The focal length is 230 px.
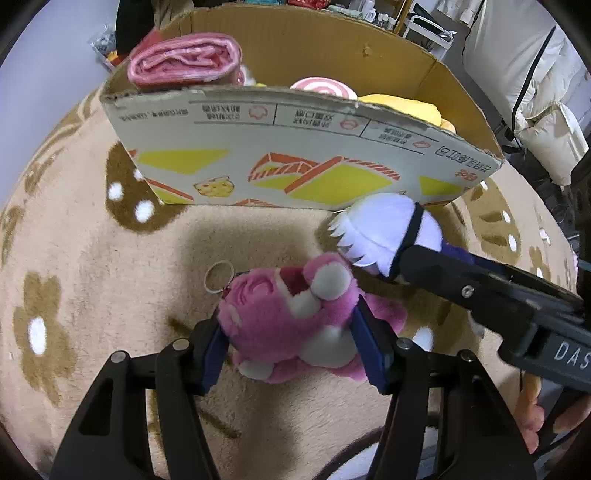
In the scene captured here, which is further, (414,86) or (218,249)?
(414,86)

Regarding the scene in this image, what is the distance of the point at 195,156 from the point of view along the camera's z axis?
10.7 cm

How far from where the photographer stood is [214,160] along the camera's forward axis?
0.11 m

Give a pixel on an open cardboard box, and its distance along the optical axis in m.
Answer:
(296, 166), 0.121 m

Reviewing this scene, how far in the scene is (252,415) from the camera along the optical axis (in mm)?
119

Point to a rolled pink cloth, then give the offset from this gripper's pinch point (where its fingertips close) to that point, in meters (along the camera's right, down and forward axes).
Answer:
[185, 59], offset (-0.038, -0.100, -0.075)

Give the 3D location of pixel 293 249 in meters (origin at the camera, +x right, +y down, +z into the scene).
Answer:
(0.001, 0.006, 0.166)

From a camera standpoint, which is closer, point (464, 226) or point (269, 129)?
point (269, 129)

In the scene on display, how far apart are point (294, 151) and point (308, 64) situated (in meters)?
0.14

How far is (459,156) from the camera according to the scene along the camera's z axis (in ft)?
0.32

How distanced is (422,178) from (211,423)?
216mm

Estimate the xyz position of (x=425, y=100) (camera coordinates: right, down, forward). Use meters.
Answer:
(0.141, -0.148, 0.176)

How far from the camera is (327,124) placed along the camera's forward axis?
0.09m

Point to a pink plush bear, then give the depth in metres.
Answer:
(292,325), 0.095 metres

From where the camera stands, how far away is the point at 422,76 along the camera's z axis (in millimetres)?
166

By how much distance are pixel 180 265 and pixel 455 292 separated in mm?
165

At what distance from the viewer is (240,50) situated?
62 mm

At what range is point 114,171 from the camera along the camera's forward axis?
154mm

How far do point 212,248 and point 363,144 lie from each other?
0.392 ft

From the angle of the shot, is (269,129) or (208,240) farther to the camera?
(208,240)
